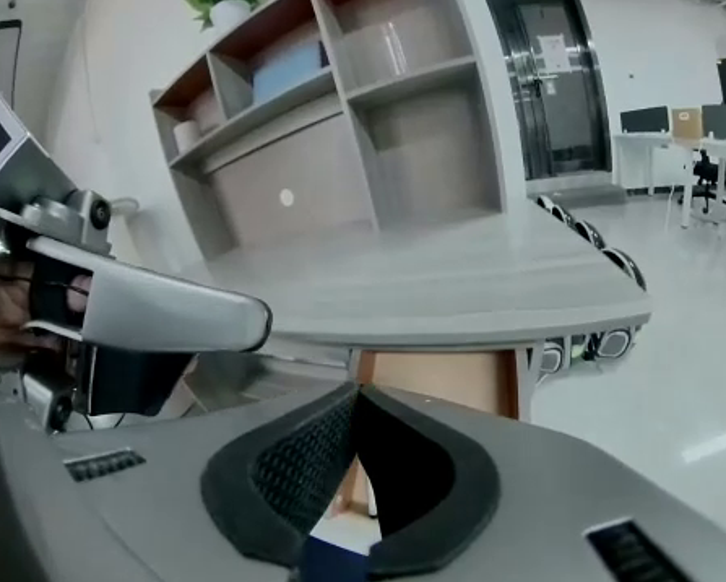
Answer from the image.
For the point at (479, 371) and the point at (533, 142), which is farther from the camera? Given the point at (479, 371) and the point at (533, 142), the farther one from the lens is the point at (533, 142).
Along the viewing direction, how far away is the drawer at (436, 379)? The estimated depth of the drawer at (436, 379) from the camera is 294 millimetres.
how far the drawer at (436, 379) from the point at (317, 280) Going straight from the drawer at (436, 379) to the point at (317, 280) covers 204 millimetres.
